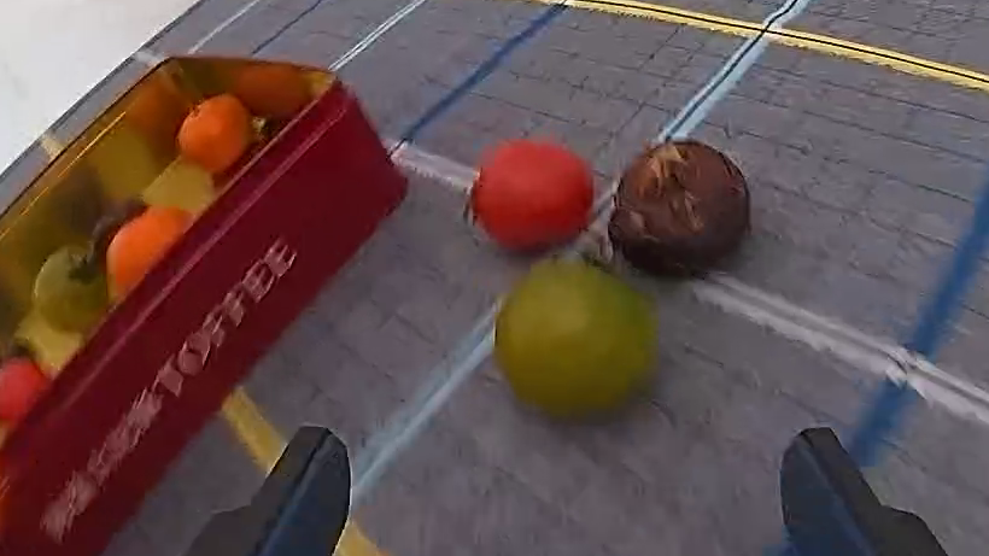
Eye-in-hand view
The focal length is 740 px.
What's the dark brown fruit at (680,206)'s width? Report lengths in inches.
1.4in
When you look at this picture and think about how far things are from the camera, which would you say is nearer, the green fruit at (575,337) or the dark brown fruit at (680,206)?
the green fruit
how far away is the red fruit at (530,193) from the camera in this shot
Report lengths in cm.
20.4cm
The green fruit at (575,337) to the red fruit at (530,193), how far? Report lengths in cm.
6.1cm
